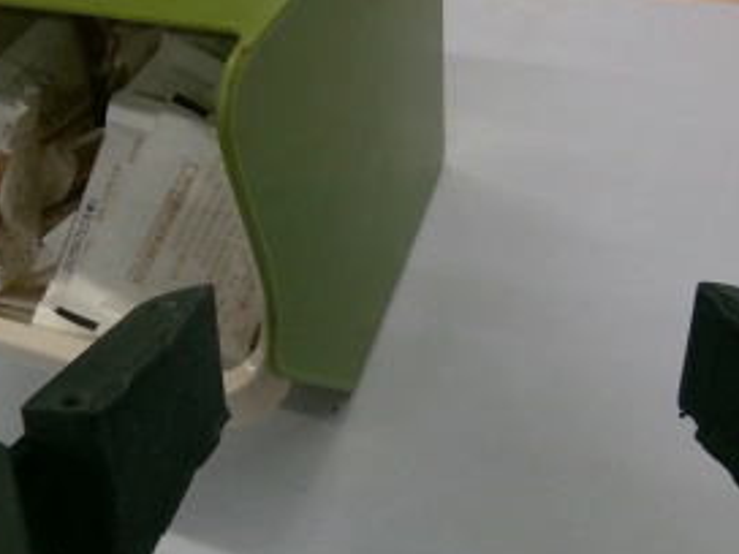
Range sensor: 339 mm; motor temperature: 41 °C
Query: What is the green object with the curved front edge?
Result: An open storage box
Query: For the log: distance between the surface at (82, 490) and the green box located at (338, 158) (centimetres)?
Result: Estimated: 9.8 centimeters.
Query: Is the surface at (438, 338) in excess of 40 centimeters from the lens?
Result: No
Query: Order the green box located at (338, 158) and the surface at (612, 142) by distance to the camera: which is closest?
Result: The green box located at (338, 158) is closest.
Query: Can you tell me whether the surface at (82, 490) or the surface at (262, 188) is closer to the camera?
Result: The surface at (82, 490) is closer to the camera.
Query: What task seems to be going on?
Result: Possibly taking a packet from a box
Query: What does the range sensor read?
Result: The range sensor reads 339 mm.
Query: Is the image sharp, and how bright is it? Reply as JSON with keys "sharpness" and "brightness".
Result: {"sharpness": "slightly soft", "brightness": "somewhat dim"}
